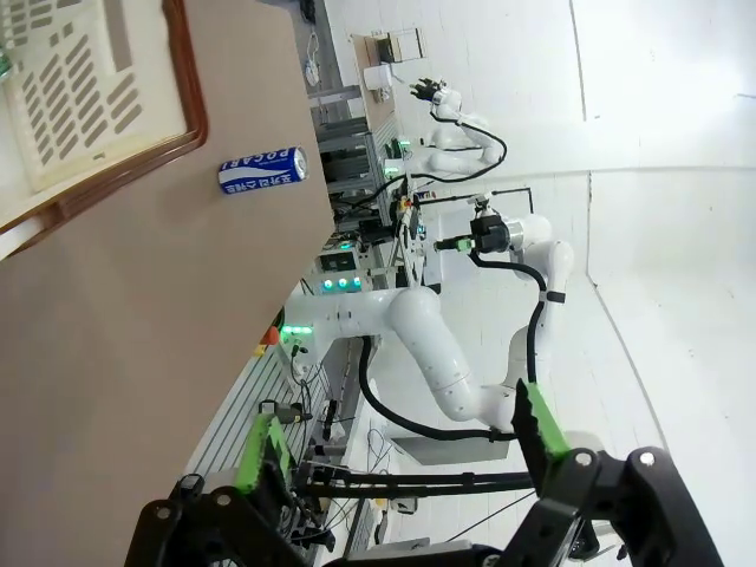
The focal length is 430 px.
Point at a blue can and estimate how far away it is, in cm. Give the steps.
Pixel: (262, 171)
Edge pixels: (259, 155), (265, 187)
Span in the image = sqrt((265 - 259)**2 + (187 - 155)**2) = 33 px
Real span ~ 4.8 cm
Depth = focal length * real span / span in the image = 430 * 4.8 / 33 = 62.5 cm
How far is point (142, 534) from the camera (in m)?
0.08
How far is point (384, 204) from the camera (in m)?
2.63
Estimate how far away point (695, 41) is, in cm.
258.9
